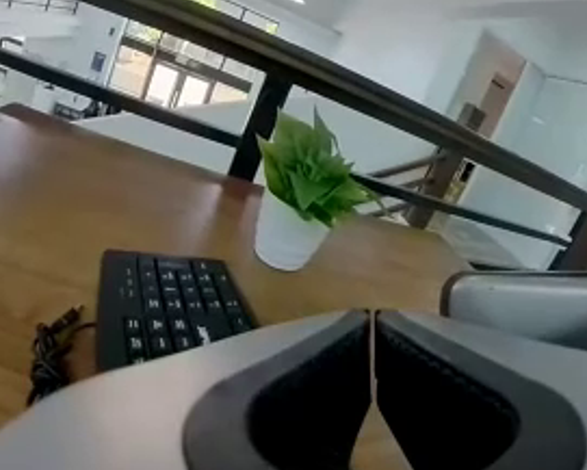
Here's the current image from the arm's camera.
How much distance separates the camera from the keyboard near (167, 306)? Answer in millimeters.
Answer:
About 308 millimeters from the camera.
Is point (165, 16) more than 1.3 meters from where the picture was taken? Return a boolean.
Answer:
false
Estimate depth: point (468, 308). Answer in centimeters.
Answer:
Depth: 10.2 centimeters.
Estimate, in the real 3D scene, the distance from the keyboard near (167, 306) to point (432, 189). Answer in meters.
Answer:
My estimate is 2.581 meters.
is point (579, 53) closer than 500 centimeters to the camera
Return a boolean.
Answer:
true
